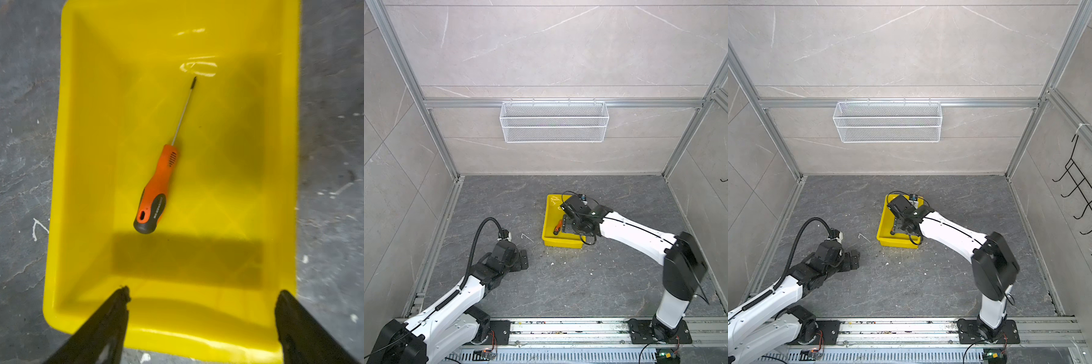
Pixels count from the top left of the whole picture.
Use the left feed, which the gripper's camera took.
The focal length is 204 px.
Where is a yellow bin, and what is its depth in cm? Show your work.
Pixel: (56, 190)
Edge pixels: (53, 178), (297, 182)
Apparent size = √((297 − 53)² + (182 − 178)²) = 244 px
True size ≈ 17.6 cm
Depth = focal length × true size / apparent size = 204 × 17.6 / 244 = 14.7 cm
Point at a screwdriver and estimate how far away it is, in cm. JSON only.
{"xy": [158, 185], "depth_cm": 20.0}
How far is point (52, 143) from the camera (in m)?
0.24
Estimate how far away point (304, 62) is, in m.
0.20
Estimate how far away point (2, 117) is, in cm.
25.2
